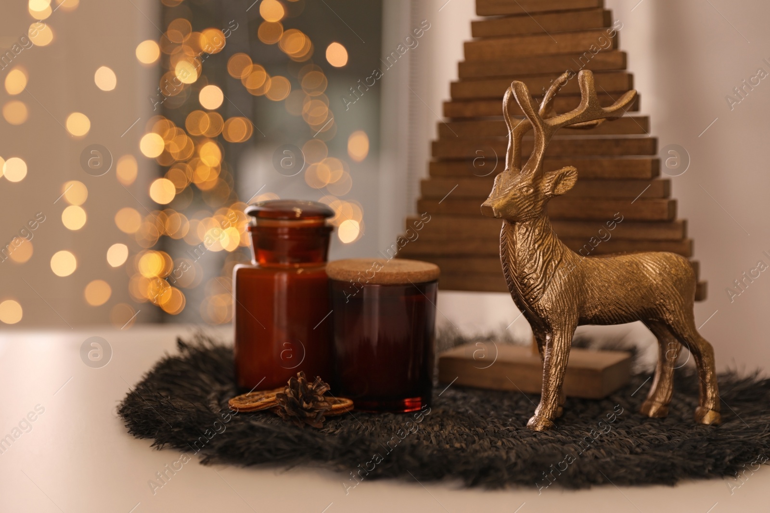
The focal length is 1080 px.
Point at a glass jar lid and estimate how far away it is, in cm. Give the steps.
Location: (289, 210)
Edges: (245, 209), (333, 211)
Apparent size = sqrt((333 - 245)**2 + (211 - 209)**2) = 88 px
Real size ~ 7.1 cm
Depth = focal length * real size / apparent size = 1080 * 7.1 / 88 = 87.1 cm
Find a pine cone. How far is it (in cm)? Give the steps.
Location: (303, 401)
Edges: (275, 397), (331, 406)
Apparent size = sqrt((331 - 275)**2 + (406 - 397)**2) = 57 px
Real size ~ 4.1 cm
Depth = focal length * real size / apparent size = 1080 * 4.1 / 57 = 77.7 cm
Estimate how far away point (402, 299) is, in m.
0.822
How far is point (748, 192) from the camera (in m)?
0.995
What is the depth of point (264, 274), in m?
0.856
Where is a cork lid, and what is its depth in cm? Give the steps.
Location: (383, 270)
Edges: (327, 269), (438, 272)
Apparent size = sqrt((438 - 327)**2 + (272 - 269)**2) = 111 px
Real size ~ 8.5 cm
Depth = focal length * real size / apparent size = 1080 * 8.5 / 111 = 82.7 cm
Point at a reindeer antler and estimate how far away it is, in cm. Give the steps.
Location: (551, 119)
Edges: (508, 142), (635, 90)
Apparent size = sqrt((635 - 508)**2 + (142 - 90)**2) = 137 px
Real size ~ 9.9 cm
Depth = focal length * real size / apparent size = 1080 * 9.9 / 137 = 78.0 cm
